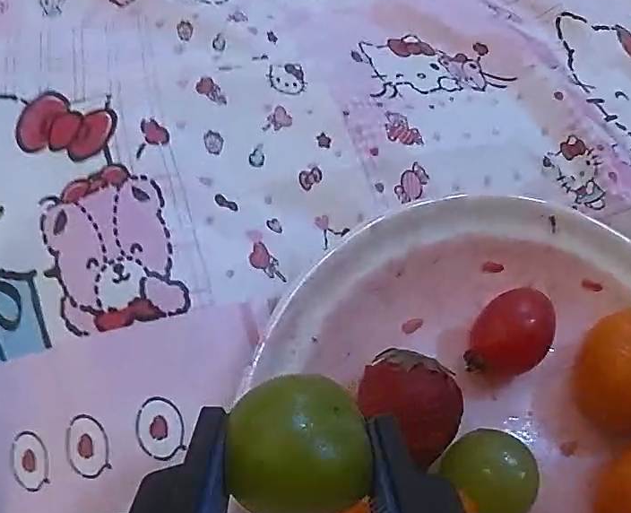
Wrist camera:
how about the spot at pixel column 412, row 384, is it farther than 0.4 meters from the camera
No.
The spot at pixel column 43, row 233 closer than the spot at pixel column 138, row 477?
No.
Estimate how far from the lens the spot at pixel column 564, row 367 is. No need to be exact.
The depth is 0.19 meters.
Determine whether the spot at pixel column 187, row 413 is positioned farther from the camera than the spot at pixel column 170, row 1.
No.
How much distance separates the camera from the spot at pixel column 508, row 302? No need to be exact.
The spot at pixel column 508, row 302 sits about 0.18 meters away.
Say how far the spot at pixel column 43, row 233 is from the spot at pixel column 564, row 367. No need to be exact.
Best guess: 0.20 meters.
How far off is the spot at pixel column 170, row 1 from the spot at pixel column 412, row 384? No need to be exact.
Roughly 0.22 meters.
